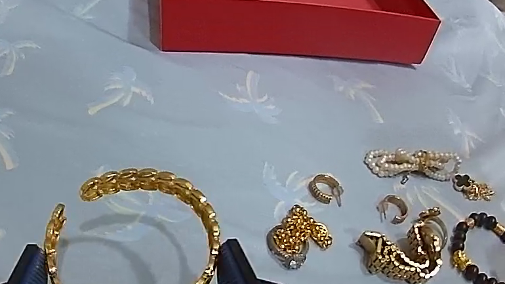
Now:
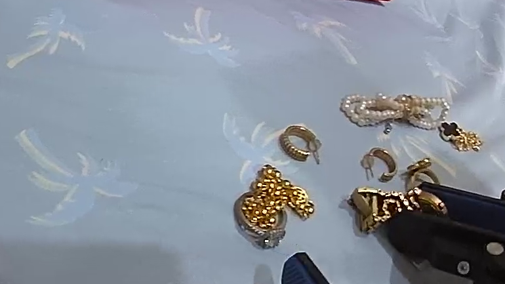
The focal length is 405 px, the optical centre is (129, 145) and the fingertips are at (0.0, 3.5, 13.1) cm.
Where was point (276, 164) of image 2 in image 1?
[304, 204]
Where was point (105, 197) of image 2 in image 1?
[165, 221]
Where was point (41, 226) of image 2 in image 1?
[112, 241]
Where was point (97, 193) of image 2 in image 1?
[159, 218]
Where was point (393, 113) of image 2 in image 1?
[410, 166]
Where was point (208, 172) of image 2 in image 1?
[247, 207]
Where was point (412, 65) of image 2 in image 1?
[435, 123]
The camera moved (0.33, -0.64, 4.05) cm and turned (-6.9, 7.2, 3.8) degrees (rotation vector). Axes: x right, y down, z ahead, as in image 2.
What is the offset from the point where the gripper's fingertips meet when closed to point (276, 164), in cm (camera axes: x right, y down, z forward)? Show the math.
Match in image 1: (304, 204)
Lens distortion: too large to triangulate
Estimated depth ~ 16.2 cm
Right of the camera ~ 6.2 cm
Down from the camera ~ 0.8 cm
From the fingertips = (right, down, depth) - fingertips = (6.2, 0.8, 16.2) - (0.0, 3.5, 13.1) = (6.2, -2.7, 3.1) cm
Between the fingers? no
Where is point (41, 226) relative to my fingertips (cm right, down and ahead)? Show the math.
Match in image 1: (112, 241)
Lens distortion: small
Corrected for the turn = (112, 241) rotated by (6.9, -7.2, -3.8) degrees = (66, 194)
Shift in y = 194 - 226 = -32 px
Pixels from centre = 194 - 145 = 49 px
Depth = (focal length * move down - pixels from centre * move ahead) / shift = (405 * (-0.64) - 49 * 4.05) / (-32) = (-259.2 - 198.45) / (-32) = -457.65 / (-32) = 14.3 cm
Right of the camera ~ -3.2 cm
Down from the camera ~ 3.0 cm
From the fingertips = (right, down, depth) - fingertips = (-3.2, 3.0, 14.3) - (0.0, 3.5, 13.1) = (-3.2, -0.5, 1.2) cm
Between the fingers? maybe
